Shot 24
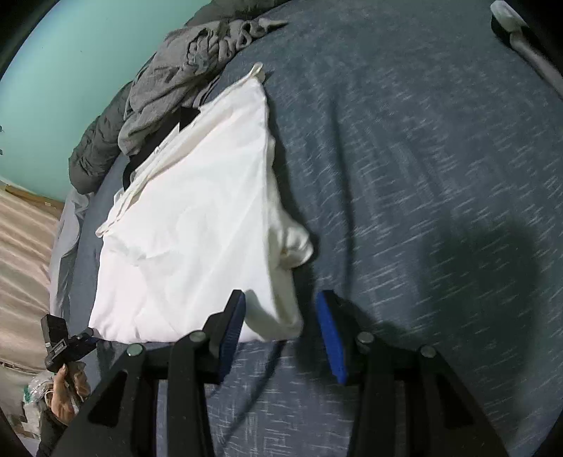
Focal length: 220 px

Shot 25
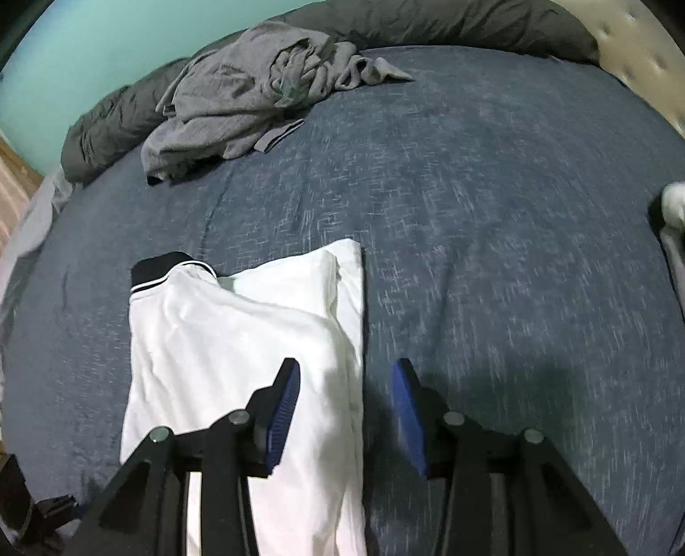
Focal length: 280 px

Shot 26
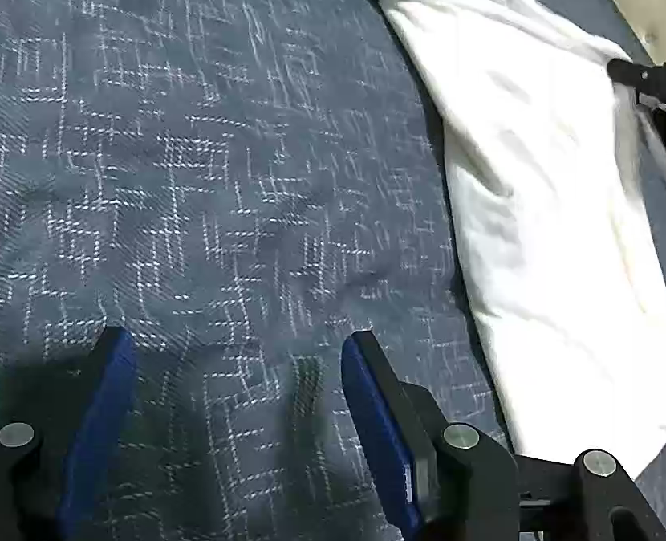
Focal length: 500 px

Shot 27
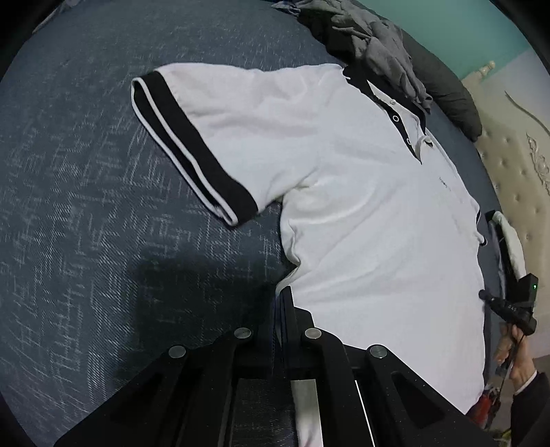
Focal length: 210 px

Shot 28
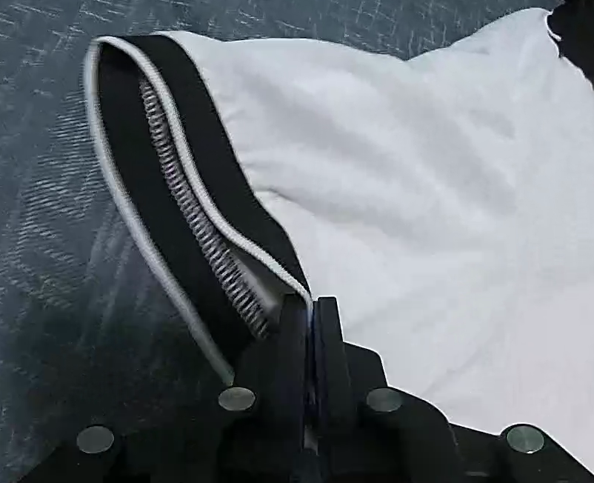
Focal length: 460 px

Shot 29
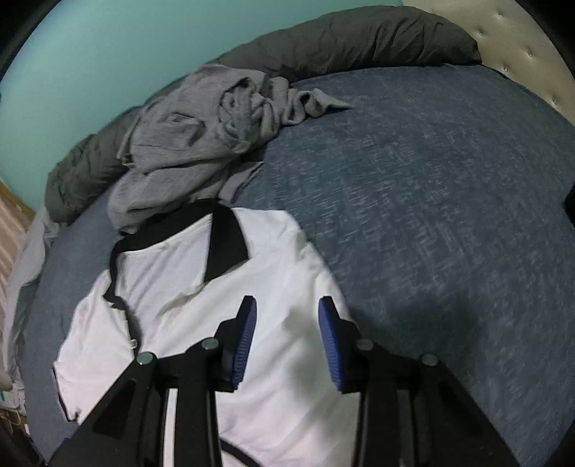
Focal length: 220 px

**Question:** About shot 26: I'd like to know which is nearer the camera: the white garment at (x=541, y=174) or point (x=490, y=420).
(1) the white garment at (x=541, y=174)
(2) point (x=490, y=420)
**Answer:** 2

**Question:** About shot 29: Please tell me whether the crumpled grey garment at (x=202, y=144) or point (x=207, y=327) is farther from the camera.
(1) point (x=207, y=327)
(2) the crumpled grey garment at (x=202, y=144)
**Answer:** 2

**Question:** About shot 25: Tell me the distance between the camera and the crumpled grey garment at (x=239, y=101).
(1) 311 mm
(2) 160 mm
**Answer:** 1

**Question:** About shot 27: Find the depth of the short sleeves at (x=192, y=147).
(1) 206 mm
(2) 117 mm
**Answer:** 2

